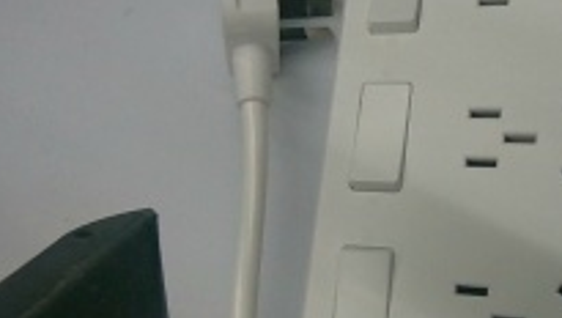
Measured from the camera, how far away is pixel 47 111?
24.5 cm

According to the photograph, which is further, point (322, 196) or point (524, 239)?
point (322, 196)

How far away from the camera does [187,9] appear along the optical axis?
22.8 centimetres

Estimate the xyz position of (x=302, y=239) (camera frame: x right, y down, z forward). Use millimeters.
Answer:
(7, 25, 184)

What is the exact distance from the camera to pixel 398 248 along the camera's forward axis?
14.5 centimetres

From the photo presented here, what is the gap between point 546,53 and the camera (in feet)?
0.46

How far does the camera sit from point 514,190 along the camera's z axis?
13.6cm

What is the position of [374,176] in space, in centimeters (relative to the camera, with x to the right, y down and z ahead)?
(2.4, 0.5, 15.1)

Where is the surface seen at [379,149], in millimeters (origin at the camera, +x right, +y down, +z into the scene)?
(26, -2, 153)

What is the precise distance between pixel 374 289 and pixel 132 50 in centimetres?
13.8

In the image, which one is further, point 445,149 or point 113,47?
point 113,47

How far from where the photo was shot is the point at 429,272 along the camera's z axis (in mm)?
140

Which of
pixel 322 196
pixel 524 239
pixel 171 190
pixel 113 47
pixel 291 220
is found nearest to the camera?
pixel 524 239

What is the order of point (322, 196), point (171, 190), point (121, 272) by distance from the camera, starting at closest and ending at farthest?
point (121, 272)
point (322, 196)
point (171, 190)

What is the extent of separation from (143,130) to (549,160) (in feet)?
0.47

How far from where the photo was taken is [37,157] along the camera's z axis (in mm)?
241

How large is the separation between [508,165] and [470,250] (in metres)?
0.02

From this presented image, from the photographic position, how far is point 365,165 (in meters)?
0.15

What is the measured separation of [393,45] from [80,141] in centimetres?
12.7

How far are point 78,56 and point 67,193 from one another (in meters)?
0.05

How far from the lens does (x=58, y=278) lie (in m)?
0.07

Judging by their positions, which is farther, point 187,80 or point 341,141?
point 187,80
